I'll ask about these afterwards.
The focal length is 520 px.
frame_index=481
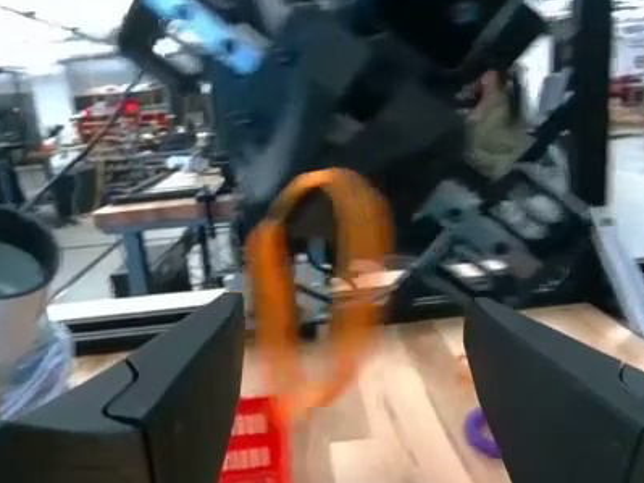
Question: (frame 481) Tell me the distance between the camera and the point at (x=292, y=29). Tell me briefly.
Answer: Roughly 0.165 m.

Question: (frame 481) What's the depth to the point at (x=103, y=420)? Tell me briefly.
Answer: 0.060 m from the camera.

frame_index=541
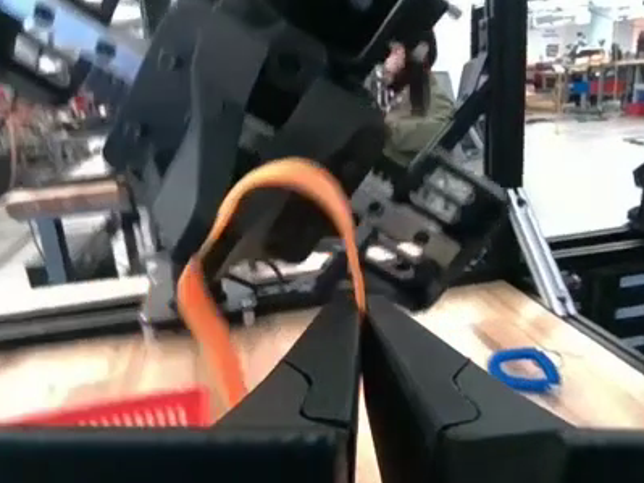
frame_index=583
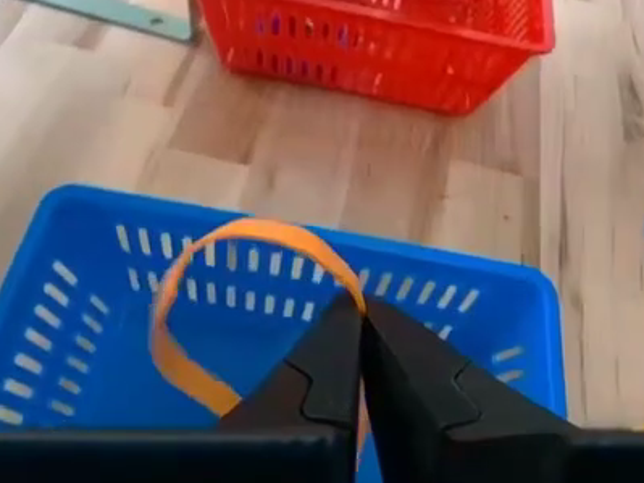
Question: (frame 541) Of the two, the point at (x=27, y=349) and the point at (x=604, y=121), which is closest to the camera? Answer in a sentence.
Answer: That's the point at (x=27, y=349).

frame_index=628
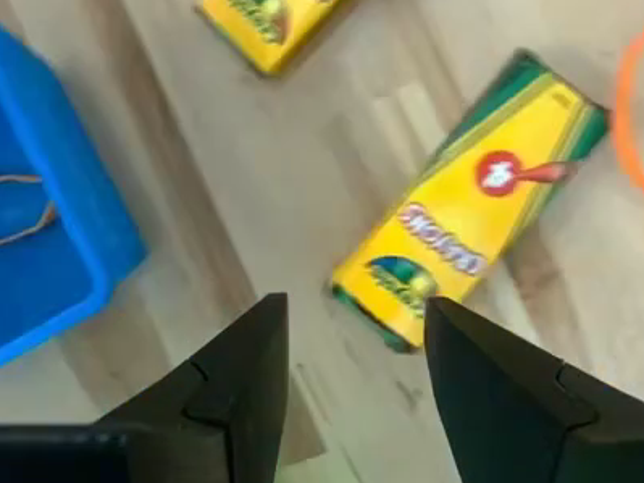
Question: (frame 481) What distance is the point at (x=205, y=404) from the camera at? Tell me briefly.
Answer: Looks like 0.077 m.

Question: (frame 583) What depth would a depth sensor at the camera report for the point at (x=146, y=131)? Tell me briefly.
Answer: About 0.234 m.

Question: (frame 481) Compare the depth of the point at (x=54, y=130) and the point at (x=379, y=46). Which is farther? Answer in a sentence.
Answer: The point at (x=54, y=130) is the farther one.

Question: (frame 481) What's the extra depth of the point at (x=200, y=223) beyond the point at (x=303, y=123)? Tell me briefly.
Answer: 1.401 m.

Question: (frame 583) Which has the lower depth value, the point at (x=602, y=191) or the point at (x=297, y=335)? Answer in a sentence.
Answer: The point at (x=297, y=335) is closest.

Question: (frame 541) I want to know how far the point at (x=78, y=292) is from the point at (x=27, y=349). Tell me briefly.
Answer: About 0.113 m, straight-line.

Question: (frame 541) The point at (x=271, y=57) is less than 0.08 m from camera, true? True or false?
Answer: false

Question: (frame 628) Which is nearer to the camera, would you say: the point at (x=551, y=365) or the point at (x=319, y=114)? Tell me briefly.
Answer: The point at (x=551, y=365), by the look of it.

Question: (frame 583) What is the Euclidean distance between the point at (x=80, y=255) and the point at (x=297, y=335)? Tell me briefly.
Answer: ~0.080 m

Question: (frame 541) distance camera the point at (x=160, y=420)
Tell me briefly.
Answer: Estimated at 0.351 m.

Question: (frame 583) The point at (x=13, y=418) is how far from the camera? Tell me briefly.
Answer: About 0.141 m from the camera.

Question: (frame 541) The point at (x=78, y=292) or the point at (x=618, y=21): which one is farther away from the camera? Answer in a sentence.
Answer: That would be the point at (x=618, y=21).

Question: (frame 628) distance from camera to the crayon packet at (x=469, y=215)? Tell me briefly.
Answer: Estimated at 0.172 m.

